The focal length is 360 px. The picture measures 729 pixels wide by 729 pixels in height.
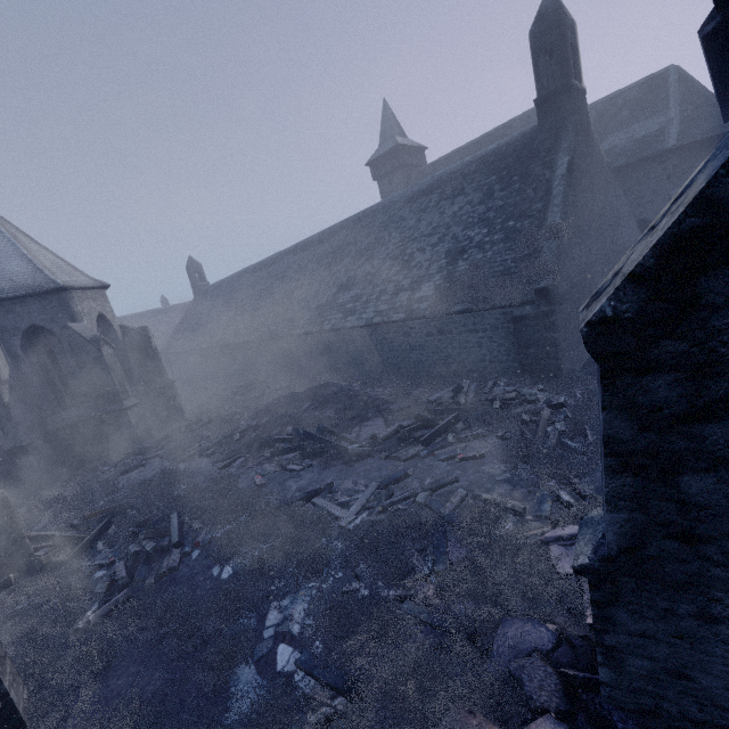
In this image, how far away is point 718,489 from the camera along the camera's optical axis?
2236 mm

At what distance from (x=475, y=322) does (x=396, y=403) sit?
4088 millimetres

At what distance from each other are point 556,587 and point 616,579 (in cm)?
281

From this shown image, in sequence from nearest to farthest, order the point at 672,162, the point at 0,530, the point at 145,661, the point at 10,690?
the point at 10,690 → the point at 145,661 → the point at 0,530 → the point at 672,162

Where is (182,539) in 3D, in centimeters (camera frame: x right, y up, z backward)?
(-414, -398, -830)

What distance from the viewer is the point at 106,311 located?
17.0 meters

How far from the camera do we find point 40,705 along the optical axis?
4844 mm

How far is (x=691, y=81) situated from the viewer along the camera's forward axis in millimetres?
19781

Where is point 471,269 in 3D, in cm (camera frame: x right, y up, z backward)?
(386, 345, -1320)

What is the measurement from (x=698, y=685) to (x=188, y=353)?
4004 cm

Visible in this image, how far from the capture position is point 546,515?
20.5 ft

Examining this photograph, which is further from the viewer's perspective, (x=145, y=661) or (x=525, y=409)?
(x=525, y=409)

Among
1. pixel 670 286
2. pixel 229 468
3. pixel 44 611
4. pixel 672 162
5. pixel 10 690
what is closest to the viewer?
pixel 670 286

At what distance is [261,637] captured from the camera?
18.2ft

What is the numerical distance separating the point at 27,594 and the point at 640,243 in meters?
12.1

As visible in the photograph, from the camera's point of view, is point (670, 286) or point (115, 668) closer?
point (670, 286)

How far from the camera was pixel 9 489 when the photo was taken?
14.4m

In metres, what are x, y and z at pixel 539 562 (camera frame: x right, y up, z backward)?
(2.56, -2.89, -5.33)

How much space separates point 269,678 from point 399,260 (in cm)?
1605

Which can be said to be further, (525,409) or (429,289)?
(429,289)

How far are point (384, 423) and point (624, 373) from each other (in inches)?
378

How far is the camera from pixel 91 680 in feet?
17.7

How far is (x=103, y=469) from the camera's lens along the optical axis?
14.2m
